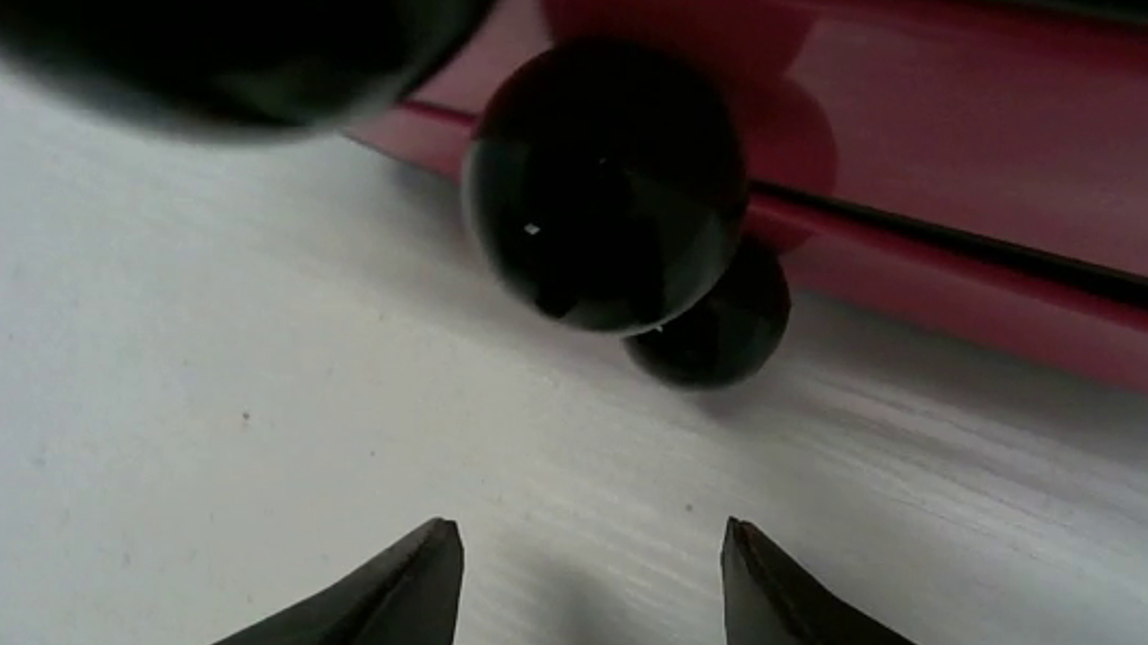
A grasp on the black knob at (605, 168) requires a jaw opening of about 1.2 inches.
